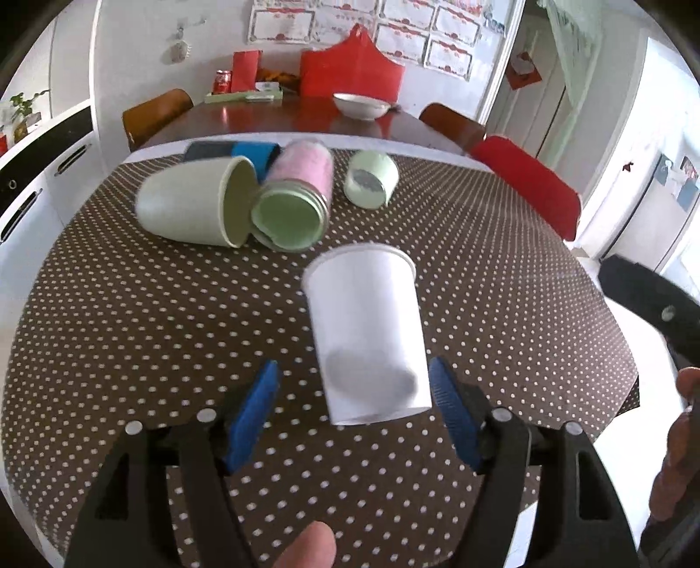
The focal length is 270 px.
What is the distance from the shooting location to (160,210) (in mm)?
180

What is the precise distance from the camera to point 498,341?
0.215 m

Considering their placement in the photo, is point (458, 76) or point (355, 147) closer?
point (355, 147)

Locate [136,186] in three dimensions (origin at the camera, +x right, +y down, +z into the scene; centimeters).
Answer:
(-31.6, -15.6, 27.6)

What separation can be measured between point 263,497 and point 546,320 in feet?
1.032

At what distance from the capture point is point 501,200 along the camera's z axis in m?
0.447

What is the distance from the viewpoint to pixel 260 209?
0.199 meters

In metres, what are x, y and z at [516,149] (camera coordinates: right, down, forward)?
(0.508, -0.443, 0.630)

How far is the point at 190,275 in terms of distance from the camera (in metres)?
0.199

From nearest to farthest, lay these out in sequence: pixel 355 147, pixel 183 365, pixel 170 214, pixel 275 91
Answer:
pixel 183 365 → pixel 170 214 → pixel 355 147 → pixel 275 91

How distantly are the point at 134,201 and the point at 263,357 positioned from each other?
0.956ft

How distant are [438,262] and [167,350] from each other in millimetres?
257

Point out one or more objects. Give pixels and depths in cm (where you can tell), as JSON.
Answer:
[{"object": "white paper cup", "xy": [368, 332], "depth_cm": 13.0}, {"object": "grey-green cup", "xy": [193, 206], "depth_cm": 17.8}, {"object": "red chair", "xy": [533, 184], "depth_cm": 58.4}, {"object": "pink jar", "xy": [298, 192], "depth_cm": 19.4}, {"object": "blue cup", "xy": [253, 155]}, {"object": "pale green cup", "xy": [372, 178], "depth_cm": 28.2}]

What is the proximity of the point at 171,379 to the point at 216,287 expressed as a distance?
83 mm

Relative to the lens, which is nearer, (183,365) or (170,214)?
(183,365)

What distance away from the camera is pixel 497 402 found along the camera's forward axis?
17.6 centimetres

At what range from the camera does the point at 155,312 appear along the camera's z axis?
0.169 meters

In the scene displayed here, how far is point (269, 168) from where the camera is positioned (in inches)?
9.81
